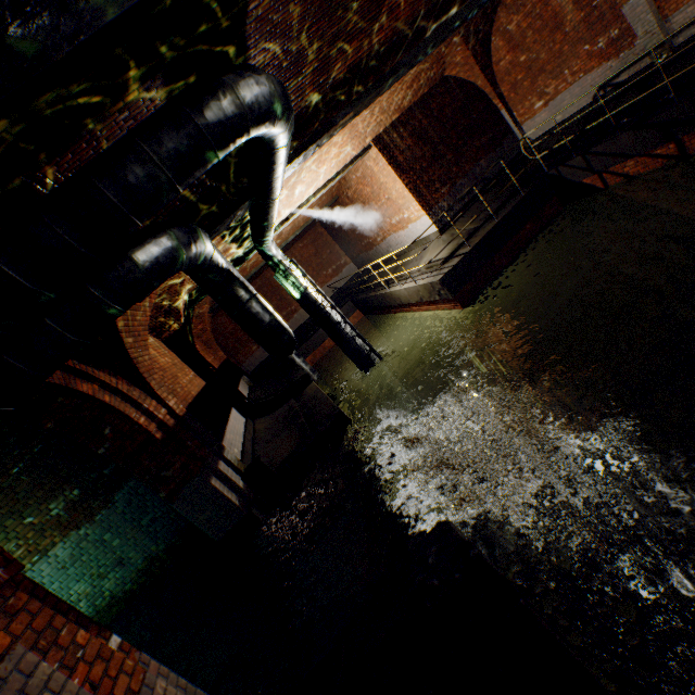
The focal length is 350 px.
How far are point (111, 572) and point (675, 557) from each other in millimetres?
9965

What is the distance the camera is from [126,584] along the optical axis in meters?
6.25

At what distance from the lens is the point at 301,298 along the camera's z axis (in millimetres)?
11258

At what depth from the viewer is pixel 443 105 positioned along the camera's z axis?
12.2 meters

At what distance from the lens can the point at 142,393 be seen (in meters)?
5.89

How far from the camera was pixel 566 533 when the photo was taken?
7461 mm

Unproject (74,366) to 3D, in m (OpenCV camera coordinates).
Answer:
(-3.82, 0.27, 4.86)

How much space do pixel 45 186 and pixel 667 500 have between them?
1082cm

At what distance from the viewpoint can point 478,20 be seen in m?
10.3

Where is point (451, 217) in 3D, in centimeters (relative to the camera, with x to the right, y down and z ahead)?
(374, -467, 1252)

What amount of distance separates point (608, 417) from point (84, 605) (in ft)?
39.7

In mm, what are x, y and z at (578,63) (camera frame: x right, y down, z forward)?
(6760, -8319, 10180)

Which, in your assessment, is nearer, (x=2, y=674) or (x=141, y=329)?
(x=2, y=674)

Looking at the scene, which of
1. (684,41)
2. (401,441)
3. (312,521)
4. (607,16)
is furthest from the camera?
(401,441)

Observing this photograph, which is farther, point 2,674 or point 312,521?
point 312,521

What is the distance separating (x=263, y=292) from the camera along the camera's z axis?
2078 cm

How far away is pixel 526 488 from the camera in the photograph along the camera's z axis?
29.6 ft

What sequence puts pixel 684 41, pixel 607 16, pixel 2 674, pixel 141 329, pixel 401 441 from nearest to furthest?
pixel 2 674 < pixel 141 329 < pixel 684 41 < pixel 607 16 < pixel 401 441

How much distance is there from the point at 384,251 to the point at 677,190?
10.7 meters

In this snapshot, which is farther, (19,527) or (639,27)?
(639,27)

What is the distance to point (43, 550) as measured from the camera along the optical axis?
5.85 metres

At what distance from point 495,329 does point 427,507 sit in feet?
27.1

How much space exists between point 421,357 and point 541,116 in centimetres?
1060
